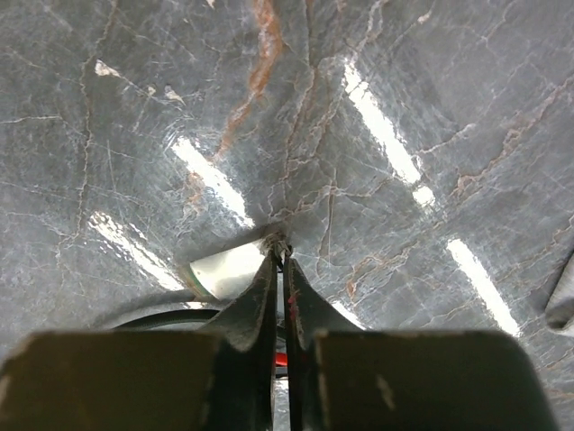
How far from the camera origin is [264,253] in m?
0.161

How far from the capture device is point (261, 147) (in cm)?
13.7

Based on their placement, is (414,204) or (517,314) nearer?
(414,204)

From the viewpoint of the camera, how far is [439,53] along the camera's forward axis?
11.9cm

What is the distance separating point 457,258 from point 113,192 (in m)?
0.154

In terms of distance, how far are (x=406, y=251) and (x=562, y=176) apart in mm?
67

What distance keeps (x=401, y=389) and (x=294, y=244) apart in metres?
0.128

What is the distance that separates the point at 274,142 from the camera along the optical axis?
0.445ft

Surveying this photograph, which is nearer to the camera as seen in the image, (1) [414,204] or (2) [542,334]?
(1) [414,204]

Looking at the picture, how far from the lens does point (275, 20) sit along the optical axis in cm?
11.6

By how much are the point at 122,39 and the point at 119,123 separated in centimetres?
3.0

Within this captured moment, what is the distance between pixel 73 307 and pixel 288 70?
0.522 feet

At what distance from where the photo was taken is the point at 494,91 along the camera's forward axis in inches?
4.91

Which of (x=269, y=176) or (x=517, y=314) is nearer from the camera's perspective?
(x=269, y=176)

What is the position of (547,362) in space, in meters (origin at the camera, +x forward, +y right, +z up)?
(0.192, 0.143, -0.081)

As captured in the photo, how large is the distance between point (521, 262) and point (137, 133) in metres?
0.175

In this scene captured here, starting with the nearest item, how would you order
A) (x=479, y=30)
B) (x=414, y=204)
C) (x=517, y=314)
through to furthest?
(x=479, y=30) < (x=414, y=204) < (x=517, y=314)

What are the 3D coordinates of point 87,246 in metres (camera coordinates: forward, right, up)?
(0.162, -0.092, -0.014)

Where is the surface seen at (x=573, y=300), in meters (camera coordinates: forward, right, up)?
(0.161, 0.132, -0.039)

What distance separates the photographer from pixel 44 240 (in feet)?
0.526

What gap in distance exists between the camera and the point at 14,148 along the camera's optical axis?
13.9cm

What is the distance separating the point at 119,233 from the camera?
15.8 centimetres

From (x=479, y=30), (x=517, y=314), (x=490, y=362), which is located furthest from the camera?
(x=517, y=314)
